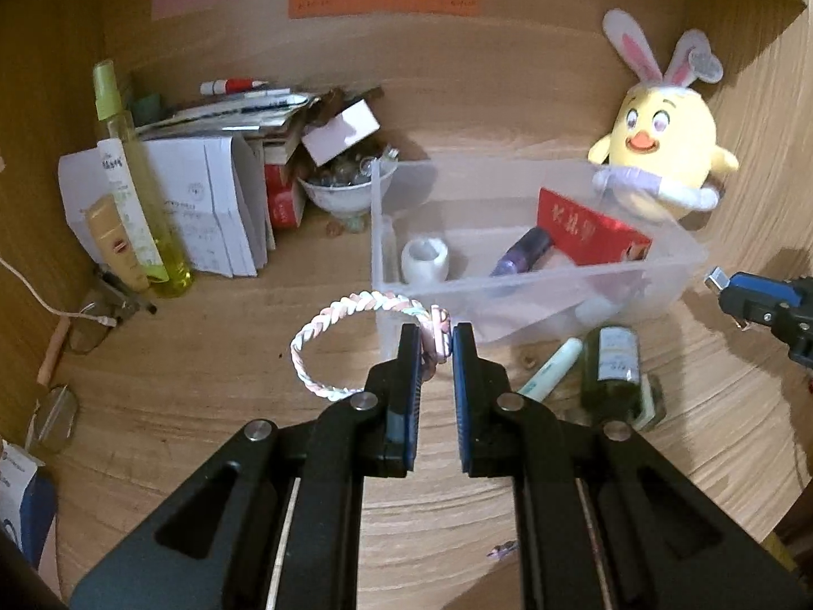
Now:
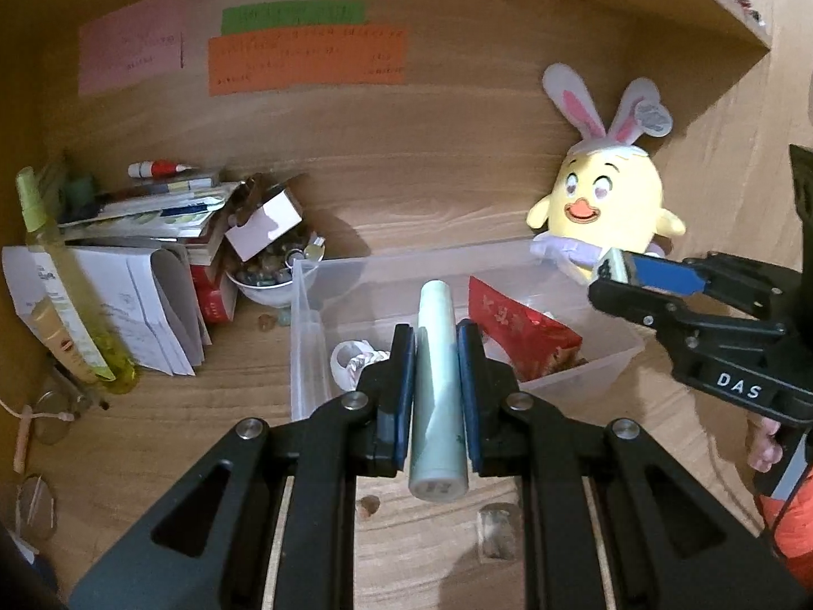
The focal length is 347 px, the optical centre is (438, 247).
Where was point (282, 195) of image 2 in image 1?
[362, 103]
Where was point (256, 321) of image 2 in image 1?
[323, 229]
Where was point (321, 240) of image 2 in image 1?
[395, 152]
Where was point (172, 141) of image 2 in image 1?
[247, 60]
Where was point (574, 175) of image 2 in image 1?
[634, 110]
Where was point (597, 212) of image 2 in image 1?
[656, 143]
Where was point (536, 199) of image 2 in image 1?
[597, 138]
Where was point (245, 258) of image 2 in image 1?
[319, 163]
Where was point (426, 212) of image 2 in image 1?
[494, 139]
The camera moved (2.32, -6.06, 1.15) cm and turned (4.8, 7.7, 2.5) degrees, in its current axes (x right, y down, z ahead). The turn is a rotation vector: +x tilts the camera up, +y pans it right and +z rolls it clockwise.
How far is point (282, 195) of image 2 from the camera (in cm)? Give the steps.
Same point in image 1: (362, 103)
Lens distortion: too large to triangulate
Depth: about 29.2 cm
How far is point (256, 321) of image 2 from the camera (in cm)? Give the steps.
Same point in image 1: (323, 229)
Lens distortion: too large to triangulate
Depth: about 31.8 cm
